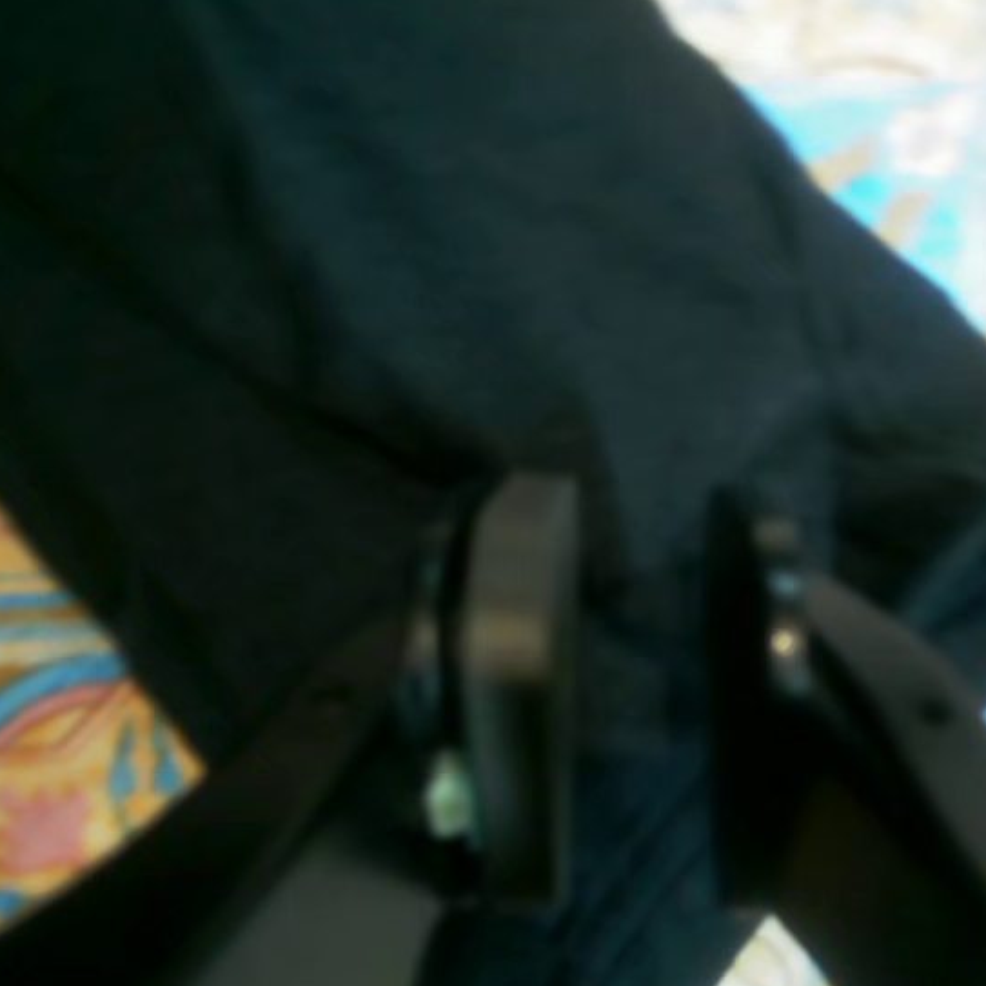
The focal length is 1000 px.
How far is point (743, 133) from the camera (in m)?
0.153
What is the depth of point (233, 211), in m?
0.145
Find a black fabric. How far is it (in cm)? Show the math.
Position in the image: (293, 238)
Edge pixels: (55, 569), (711, 67)
Size in pixels = √((711 - 55)² + (569 - 67)²) = 826 px
True size ≈ 12.9 cm
Distance = focal length × true size / size in pixels = 1000 × 12.9 / 826 = 15.6 cm
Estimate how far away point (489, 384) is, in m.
0.144
